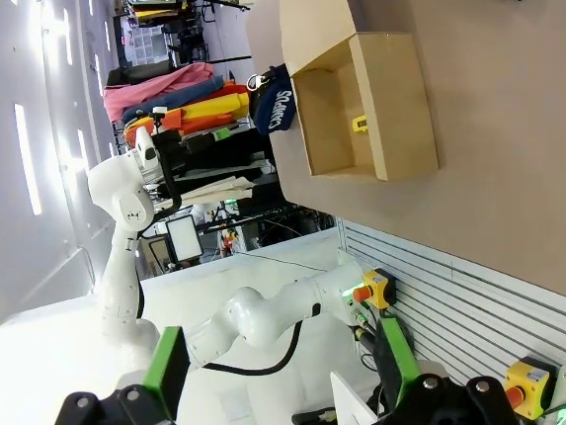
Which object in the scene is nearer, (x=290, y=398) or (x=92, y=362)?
(x=92, y=362)

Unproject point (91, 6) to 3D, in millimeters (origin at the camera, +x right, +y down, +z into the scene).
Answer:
(-3656, -4030, 5395)

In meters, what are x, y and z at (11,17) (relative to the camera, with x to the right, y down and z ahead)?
(-2.735, -2.032, 2.468)

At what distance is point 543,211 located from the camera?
0.288 metres

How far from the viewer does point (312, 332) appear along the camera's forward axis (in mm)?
2138

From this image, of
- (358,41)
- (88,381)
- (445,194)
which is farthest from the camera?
(88,381)

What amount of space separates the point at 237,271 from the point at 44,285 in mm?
2049

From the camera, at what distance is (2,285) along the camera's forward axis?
191.2 centimetres

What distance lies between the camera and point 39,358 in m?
1.665

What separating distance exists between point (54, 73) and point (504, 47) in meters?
5.158

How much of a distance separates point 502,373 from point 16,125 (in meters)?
3.760

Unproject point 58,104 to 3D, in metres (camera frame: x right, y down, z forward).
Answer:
(-2.975, -1.478, 3.968)

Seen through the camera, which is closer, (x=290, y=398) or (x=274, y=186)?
(x=290, y=398)

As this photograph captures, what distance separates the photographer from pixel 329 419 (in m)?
2.064

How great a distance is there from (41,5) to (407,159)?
5.212 meters

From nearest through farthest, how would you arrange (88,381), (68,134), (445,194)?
1. (445,194)
2. (88,381)
3. (68,134)

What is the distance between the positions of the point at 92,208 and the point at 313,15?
206.85 inches

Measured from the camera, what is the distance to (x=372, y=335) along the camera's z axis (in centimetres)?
101.2

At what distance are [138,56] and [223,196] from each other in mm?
5238

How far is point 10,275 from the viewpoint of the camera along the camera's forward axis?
2068 mm

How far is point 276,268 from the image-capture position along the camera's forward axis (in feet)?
6.309

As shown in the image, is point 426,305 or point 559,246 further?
point 426,305

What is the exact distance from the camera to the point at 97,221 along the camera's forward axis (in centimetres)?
498.9
